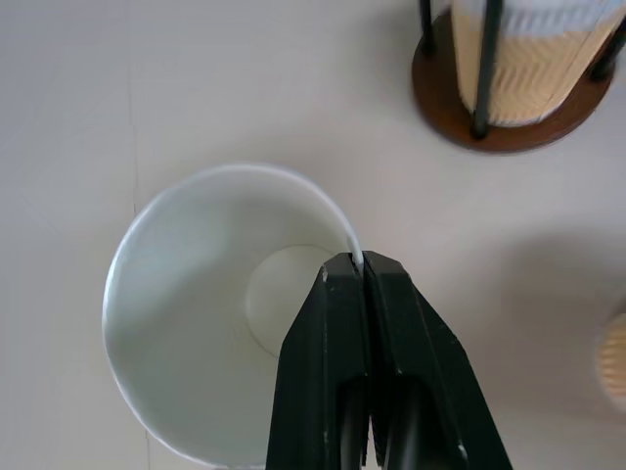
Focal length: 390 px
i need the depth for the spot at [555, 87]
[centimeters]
17.3 centimeters
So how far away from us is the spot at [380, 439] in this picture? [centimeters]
6.7 centimeters
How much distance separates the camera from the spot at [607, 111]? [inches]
7.8 inches
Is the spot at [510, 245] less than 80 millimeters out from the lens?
no
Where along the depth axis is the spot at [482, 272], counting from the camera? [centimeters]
20.3 centimeters
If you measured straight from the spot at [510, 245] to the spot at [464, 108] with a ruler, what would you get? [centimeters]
8.2 centimeters
